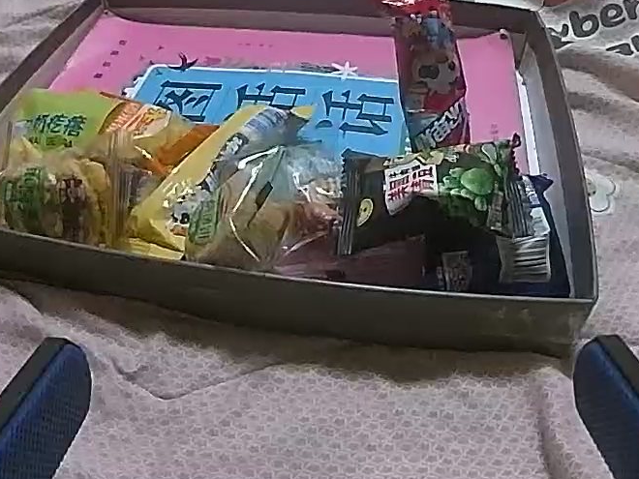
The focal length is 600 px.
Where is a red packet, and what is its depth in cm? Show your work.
Location: (431, 81)
Edges: (397, 67), (457, 50)
Apparent size = √((457 − 397)² + (67 − 50)²) = 62 px
True size ≈ 2.7 cm
Distance = focal length × true size / apparent size = 600 × 2.7 / 62 = 26.1 cm
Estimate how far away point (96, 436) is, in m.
0.188
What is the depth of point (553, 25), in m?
0.393
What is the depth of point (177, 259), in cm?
20.7
